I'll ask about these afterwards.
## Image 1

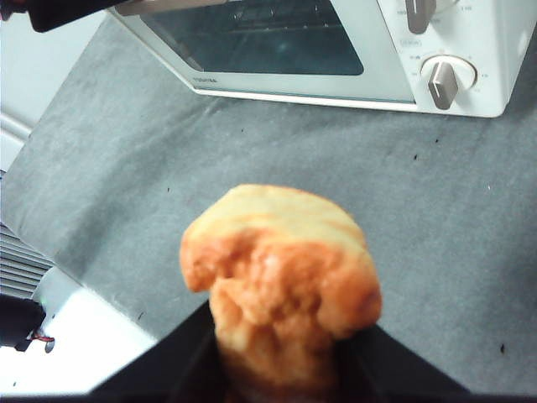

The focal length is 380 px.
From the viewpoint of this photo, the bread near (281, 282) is 7.8 cm away.
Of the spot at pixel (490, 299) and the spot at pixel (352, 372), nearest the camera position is the spot at pixel (352, 372).
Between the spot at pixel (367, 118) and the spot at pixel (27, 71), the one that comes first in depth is the spot at pixel (367, 118).
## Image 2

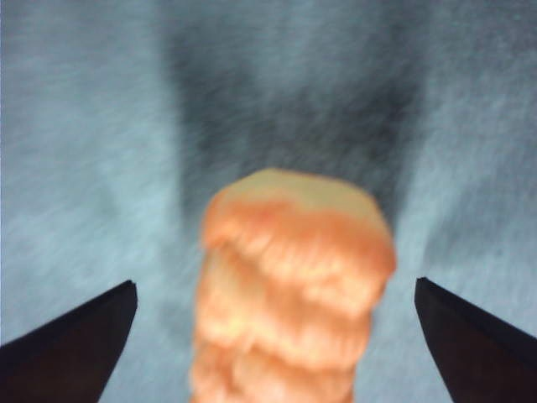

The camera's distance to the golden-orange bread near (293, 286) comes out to 10.3 cm.
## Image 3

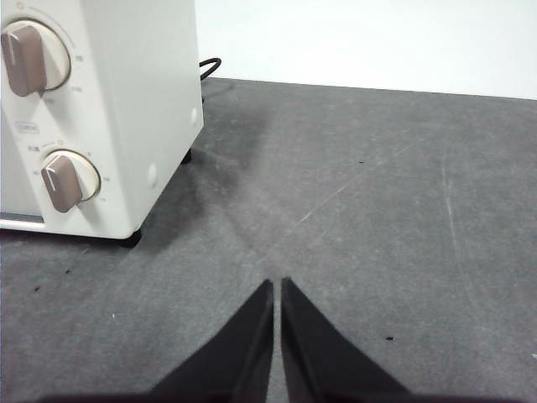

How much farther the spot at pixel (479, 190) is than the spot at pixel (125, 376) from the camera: 18.5 cm.
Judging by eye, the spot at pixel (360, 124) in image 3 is 53.4 cm from the camera.
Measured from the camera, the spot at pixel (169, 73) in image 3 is 30.8 cm away.
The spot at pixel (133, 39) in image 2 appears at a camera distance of 12.5 cm.
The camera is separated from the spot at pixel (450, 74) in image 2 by 11.5 cm.
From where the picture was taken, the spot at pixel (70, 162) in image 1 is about 64.9 cm away.
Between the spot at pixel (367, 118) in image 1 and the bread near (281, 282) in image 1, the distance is 32.7 cm.
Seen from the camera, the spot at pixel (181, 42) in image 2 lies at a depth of 12.4 cm.
